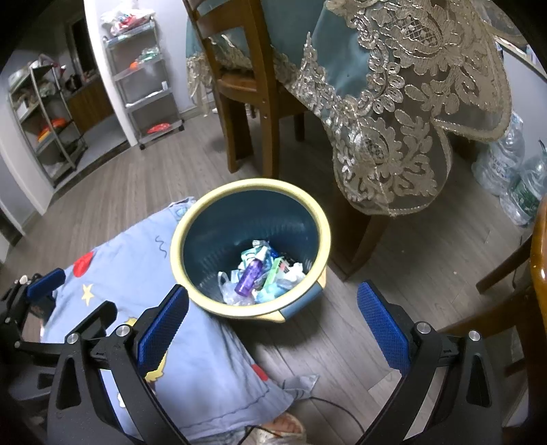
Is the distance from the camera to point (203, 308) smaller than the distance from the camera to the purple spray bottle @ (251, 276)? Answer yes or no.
yes
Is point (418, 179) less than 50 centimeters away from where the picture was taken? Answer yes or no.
yes
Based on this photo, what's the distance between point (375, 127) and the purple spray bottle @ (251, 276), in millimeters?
368 millimeters
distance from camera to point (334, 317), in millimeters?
478 millimeters
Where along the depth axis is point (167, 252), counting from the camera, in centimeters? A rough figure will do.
35 centimeters
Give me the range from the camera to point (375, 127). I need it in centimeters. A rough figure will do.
20 centimeters
